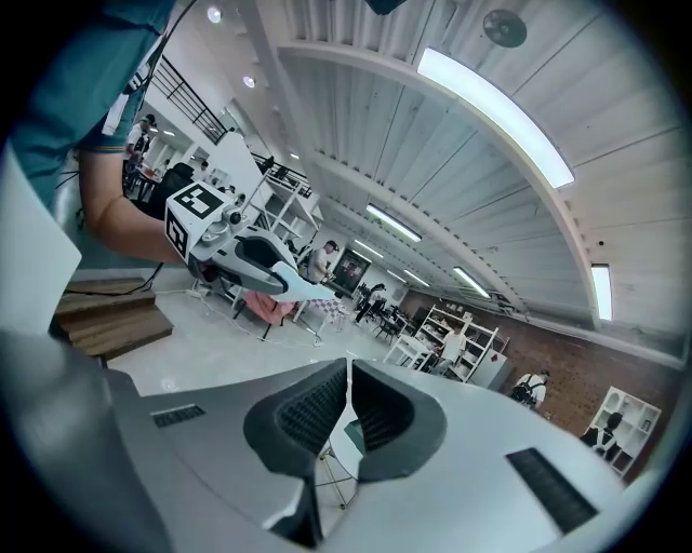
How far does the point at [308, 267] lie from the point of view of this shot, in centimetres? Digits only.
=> 321.9
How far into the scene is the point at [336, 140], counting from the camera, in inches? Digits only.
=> 92.2
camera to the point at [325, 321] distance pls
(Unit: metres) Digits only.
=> 3.240
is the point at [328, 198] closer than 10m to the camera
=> yes
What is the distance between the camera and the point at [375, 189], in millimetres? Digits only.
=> 3020
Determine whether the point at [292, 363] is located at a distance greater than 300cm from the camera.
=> no
